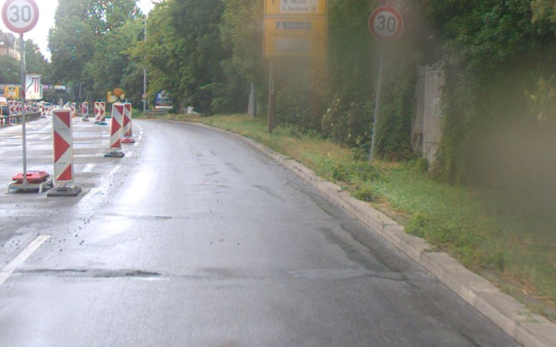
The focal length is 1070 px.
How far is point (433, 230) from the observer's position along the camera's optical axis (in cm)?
1058

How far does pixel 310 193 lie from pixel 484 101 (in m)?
3.29

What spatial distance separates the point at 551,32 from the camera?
16.4 metres

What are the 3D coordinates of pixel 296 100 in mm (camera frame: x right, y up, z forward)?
(778, 2924, 45215)

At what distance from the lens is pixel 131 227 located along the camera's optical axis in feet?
40.3

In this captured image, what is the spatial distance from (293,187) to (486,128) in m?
3.30

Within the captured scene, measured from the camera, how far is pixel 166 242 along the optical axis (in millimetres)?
11098

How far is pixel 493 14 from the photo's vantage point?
55.6 ft

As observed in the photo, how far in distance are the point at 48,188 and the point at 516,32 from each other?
7.68m

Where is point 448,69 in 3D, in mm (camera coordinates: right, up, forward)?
(3054, 1787, 19198)

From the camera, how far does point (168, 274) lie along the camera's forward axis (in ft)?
30.1

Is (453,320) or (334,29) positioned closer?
(453,320)

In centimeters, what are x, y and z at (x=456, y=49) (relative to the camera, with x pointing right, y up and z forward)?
(296, 198, 1785)

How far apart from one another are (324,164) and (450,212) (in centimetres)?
871

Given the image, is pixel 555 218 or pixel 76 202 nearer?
pixel 555 218

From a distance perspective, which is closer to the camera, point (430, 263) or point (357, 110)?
point (430, 263)

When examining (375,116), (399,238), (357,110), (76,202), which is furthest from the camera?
(357,110)

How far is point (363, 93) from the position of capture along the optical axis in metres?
34.4

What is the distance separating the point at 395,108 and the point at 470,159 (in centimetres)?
858

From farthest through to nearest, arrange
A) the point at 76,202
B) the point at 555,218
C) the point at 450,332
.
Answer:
the point at 76,202 > the point at 555,218 > the point at 450,332

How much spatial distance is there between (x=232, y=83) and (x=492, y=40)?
57448 millimetres

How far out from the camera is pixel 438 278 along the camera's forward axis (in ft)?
30.2

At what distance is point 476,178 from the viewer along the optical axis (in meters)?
19.3
